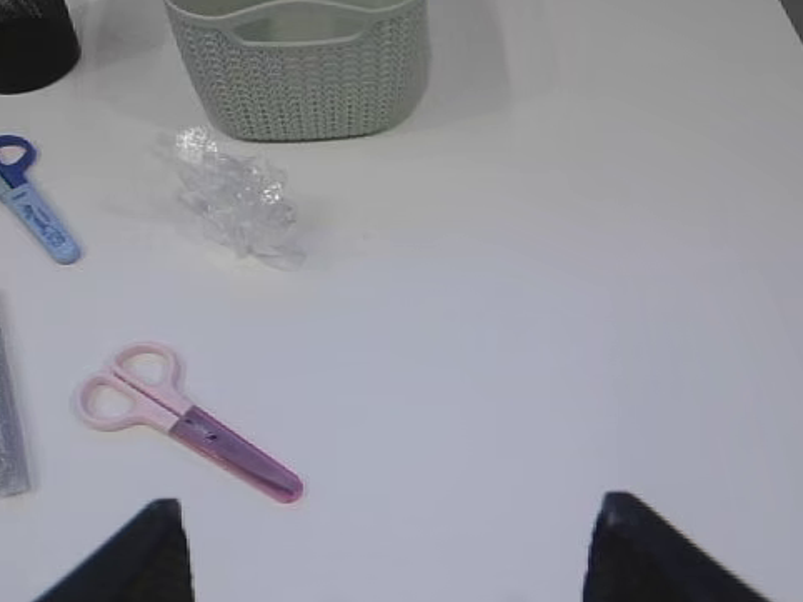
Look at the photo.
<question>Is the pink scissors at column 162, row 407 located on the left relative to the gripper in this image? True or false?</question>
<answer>True</answer>
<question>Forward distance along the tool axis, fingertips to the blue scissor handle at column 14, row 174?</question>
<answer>392 mm</answer>
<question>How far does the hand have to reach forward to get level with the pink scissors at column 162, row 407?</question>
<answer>245 mm</answer>
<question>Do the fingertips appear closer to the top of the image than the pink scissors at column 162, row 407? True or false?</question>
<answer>False</answer>
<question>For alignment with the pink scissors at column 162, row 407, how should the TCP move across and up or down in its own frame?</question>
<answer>Left by 102 mm, down by 113 mm</answer>
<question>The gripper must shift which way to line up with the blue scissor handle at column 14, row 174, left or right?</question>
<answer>Left</answer>
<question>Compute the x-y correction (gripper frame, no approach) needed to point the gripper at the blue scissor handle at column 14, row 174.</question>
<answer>Left by 212 mm, down by 35 mm</answer>
